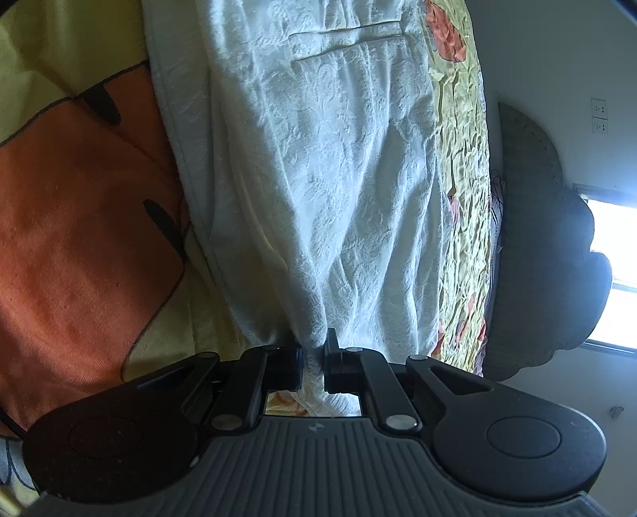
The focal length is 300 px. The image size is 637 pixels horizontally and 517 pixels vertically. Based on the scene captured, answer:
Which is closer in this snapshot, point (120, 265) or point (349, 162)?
point (120, 265)

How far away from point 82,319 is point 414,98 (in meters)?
0.218

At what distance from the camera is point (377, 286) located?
194 mm

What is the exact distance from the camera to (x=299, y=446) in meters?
0.053

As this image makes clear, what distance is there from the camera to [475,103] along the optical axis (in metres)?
0.446

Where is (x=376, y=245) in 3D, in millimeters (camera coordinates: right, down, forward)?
(38, -14, 178)

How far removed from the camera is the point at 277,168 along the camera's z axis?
3.49 inches

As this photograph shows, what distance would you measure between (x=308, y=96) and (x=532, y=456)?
0.438 feet

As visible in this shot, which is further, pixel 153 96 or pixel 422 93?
pixel 422 93

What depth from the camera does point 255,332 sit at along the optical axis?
4.60 inches

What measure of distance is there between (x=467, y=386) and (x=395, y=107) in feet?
0.530

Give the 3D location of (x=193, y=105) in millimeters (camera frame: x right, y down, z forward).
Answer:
(-39, -52, 80)

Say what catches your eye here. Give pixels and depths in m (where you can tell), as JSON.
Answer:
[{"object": "dark padded headboard", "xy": [538, 259], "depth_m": 1.262}, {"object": "yellow bedsheet", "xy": [462, 199]}]

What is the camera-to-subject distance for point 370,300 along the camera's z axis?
19.2 centimetres

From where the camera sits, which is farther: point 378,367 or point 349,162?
point 349,162

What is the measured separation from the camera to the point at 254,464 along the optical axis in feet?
0.155

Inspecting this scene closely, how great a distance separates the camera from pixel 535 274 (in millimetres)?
1319
